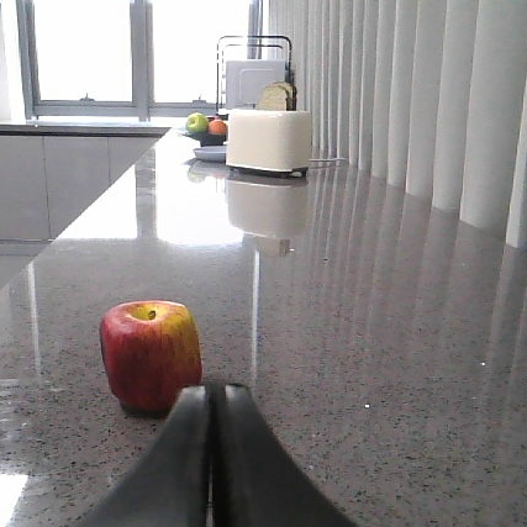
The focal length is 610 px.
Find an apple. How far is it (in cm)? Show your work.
Location: (148, 336)
Endpoints: (144, 301), (158, 414)
Size in pixels = √((158 − 144)² + (414 − 301)²) = 114 px
True size ≈ 7.8 cm
Distance from the camera = focal length × true size / size in pixels = 610 × 7.8 / 114 = 41.7 cm
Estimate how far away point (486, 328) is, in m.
0.579
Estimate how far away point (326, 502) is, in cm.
8.5
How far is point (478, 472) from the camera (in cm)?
35.4
